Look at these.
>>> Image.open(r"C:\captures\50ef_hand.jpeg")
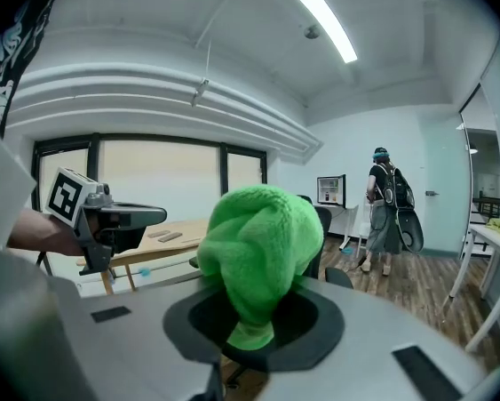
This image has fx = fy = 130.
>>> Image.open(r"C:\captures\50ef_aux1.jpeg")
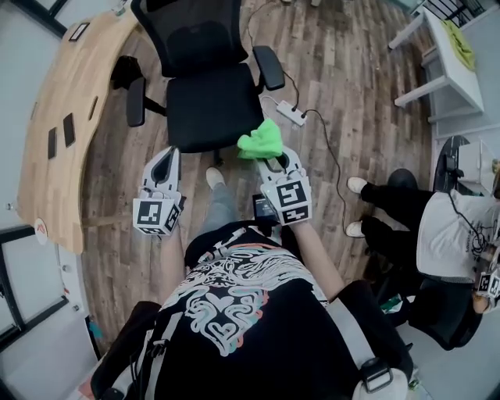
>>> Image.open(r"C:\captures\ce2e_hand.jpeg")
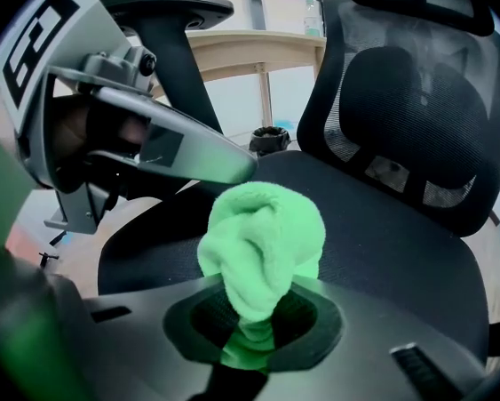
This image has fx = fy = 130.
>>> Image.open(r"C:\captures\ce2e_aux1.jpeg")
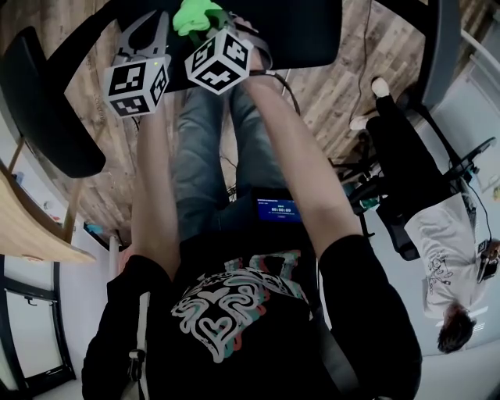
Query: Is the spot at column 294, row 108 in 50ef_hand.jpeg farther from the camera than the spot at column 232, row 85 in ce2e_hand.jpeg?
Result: yes
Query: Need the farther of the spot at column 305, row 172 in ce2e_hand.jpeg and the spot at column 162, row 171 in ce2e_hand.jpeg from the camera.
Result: spot at column 305, row 172 in ce2e_hand.jpeg
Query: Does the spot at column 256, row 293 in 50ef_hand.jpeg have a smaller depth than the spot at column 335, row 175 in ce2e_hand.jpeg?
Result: yes
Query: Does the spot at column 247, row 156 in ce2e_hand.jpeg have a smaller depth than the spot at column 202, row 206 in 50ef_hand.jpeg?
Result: yes
